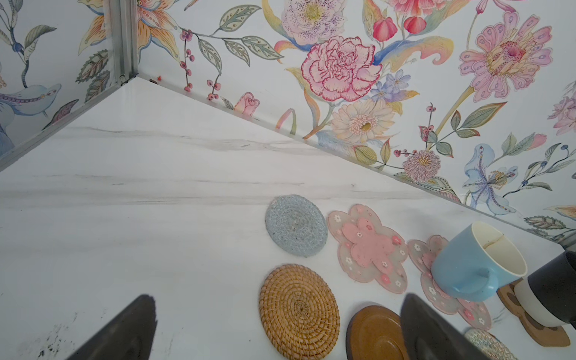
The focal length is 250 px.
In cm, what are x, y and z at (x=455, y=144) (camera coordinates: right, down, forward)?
(39.2, -8.0, 60.8)

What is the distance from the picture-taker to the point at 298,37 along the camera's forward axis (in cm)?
49.6

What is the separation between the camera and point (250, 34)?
499 mm

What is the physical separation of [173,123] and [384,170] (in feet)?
1.674

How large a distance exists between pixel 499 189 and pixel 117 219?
32.86 inches

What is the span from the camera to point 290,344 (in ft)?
0.973

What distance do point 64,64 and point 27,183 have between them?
22.5 centimetres

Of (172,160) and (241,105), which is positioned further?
(241,105)

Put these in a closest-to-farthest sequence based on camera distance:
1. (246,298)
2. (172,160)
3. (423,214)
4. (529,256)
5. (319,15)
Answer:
(246,298), (172,160), (319,15), (423,214), (529,256)

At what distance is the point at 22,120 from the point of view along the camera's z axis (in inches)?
14.69

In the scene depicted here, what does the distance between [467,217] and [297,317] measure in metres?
0.512

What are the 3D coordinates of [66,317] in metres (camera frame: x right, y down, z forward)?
(-0.214, 0.124, 0.243)

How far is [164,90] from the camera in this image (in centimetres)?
52.3

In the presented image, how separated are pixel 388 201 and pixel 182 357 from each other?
1.468 ft

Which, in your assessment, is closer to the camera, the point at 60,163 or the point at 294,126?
the point at 60,163

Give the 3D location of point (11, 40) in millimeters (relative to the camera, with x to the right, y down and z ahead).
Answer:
(-376, -177, 320)

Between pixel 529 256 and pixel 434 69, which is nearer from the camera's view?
pixel 434 69

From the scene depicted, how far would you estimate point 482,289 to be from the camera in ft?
1.169

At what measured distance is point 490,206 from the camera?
70.5 cm

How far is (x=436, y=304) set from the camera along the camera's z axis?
41.7cm

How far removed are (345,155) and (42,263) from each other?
573 millimetres

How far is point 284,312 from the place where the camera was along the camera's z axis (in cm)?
31.7

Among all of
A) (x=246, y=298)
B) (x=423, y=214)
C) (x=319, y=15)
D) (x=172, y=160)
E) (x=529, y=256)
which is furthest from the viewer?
(x=529, y=256)
